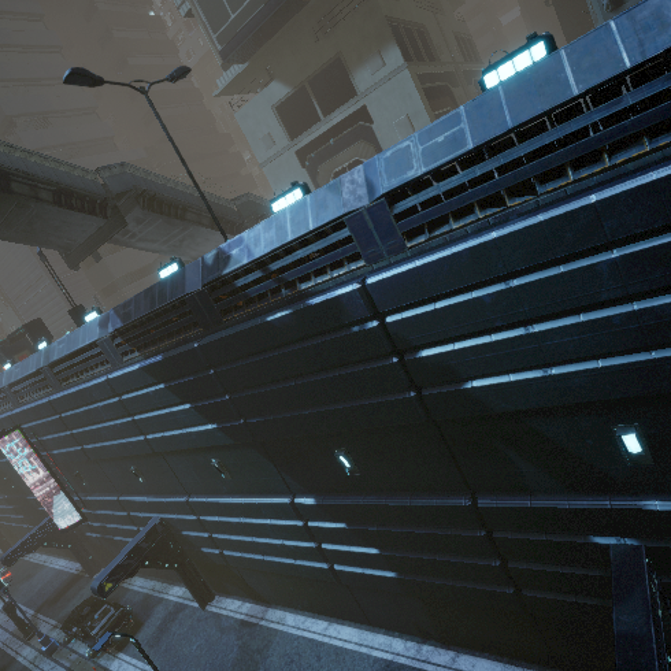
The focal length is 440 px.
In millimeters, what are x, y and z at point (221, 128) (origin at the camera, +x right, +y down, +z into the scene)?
(-18992, -34253, 69014)

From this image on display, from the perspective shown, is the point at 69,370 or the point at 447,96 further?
the point at 447,96

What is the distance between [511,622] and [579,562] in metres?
3.67

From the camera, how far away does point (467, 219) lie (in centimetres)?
828

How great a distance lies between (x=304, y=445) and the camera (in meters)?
13.1

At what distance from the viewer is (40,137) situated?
34.4m

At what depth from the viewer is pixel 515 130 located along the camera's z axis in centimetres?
731

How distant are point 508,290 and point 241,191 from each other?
162 ft

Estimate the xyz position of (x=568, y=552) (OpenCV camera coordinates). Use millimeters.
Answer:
(5082, 4749, 10434)

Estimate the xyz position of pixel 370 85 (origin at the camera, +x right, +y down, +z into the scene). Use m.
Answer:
(1.98, -14.86, 25.48)

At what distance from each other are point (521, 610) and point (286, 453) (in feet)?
23.8

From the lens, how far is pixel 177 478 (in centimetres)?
1790

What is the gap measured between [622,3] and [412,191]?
1443cm

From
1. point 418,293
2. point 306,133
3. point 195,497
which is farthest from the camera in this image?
point 306,133

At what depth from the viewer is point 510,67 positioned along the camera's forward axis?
8.17 meters

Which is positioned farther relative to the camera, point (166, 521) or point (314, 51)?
point (314, 51)

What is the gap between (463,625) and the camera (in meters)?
13.8

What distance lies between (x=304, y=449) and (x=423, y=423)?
162 inches

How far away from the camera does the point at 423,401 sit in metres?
10.5

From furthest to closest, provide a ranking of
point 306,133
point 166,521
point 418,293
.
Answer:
point 306,133
point 166,521
point 418,293

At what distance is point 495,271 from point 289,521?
1123 centimetres

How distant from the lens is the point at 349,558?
14.5 meters

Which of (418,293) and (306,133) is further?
(306,133)
